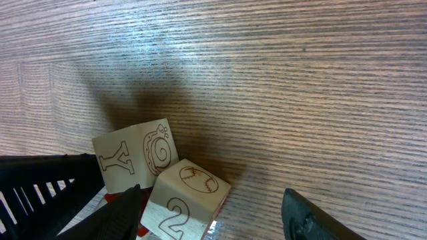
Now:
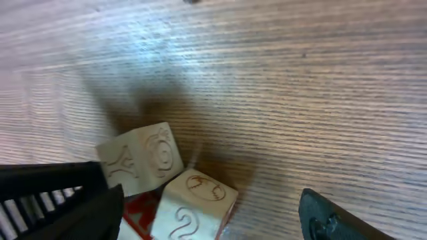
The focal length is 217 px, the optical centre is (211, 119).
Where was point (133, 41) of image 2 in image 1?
[130, 32]
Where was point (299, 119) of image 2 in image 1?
[297, 114]
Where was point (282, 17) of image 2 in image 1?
[283, 10]
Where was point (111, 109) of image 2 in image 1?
[106, 102]
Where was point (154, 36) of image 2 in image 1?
[152, 27]
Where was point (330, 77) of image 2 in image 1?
[330, 72]
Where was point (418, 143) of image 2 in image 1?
[416, 139]
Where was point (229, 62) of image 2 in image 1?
[227, 55]
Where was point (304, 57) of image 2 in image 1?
[304, 51]
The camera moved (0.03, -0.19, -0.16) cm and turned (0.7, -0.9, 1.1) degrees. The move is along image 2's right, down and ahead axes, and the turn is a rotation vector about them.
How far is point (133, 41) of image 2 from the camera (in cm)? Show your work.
Same point in image 1: (130, 32)
Lens distortion: small
With the camera's turn undone = (130, 32) rotated by (-0.7, 0.9, -1.1) degrees = (133, 37)
Parallax in y = 37 - 41 = -4 px, too small to triangulate
Depth by eye ≈ 13.1 cm
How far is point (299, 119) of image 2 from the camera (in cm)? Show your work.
Same point in image 1: (297, 114)
Lens distortion: small
With the camera's turn undone = (297, 114) rotated by (-0.7, 0.9, -1.1) degrees = (301, 115)
Parallax in y = 115 - 119 = -4 px, too small to triangulate
Depth by eye ≈ 10.3 cm
